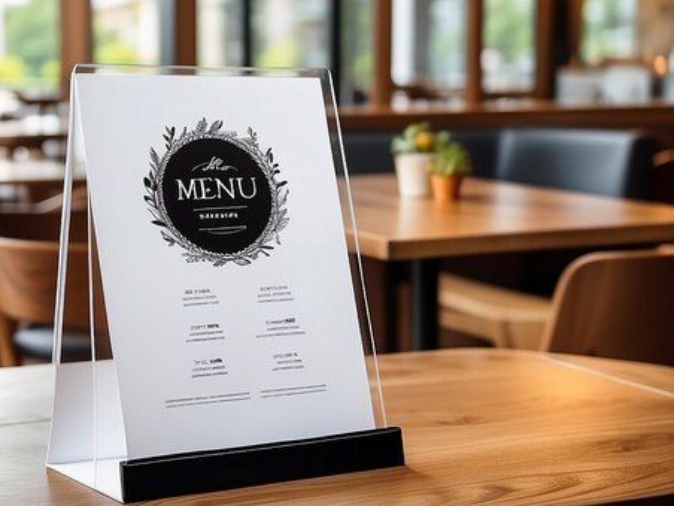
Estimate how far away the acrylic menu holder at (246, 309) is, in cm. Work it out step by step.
Edges: (221, 67), (221, 491)
Real size ≈ 32.4 cm
Size in pixels = 491 − 67 = 424 px
Focal length ≈ 1340 px
Depth = focal length × real size / size in pixels = 1340 × 32.4 / 424 = 102.4 cm
